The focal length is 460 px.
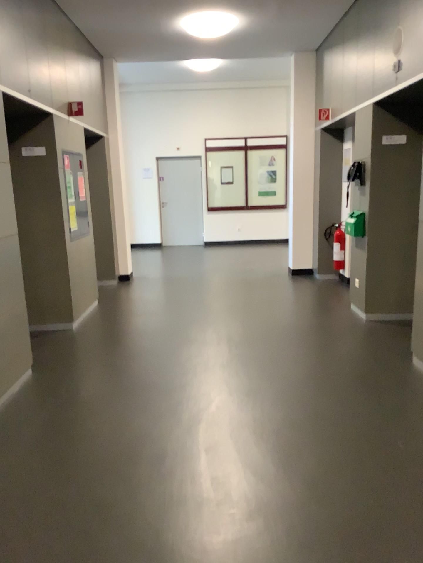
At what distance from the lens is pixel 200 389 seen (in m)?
3.23

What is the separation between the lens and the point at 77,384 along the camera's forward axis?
337 cm

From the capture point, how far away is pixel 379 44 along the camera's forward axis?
4035 millimetres

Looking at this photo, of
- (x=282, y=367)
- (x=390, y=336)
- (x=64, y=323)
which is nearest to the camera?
(x=282, y=367)

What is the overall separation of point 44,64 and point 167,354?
109 inches

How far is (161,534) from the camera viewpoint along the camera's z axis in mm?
1908

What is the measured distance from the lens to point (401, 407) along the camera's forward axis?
2.93 meters

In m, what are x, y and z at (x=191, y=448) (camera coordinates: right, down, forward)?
(-0.11, 0.92, 2.52)

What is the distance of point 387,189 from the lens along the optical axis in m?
4.45

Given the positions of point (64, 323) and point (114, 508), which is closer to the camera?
point (114, 508)

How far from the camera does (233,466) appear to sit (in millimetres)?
2355

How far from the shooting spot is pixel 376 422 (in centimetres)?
274

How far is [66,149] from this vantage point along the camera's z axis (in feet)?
15.7

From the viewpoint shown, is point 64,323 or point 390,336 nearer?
point 390,336

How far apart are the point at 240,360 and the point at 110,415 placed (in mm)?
1214

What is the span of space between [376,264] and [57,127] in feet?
11.1

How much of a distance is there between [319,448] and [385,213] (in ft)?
9.10

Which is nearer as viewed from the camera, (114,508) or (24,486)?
(114,508)

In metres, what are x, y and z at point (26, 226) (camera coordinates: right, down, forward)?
(-1.77, -0.51, 4.41)

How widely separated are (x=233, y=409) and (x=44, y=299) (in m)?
2.54

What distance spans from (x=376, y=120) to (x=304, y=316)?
205 centimetres

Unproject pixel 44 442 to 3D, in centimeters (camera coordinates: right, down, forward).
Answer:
(-95, 92, 262)

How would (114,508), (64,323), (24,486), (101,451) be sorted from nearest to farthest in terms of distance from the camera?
(114,508) → (24,486) → (101,451) → (64,323)
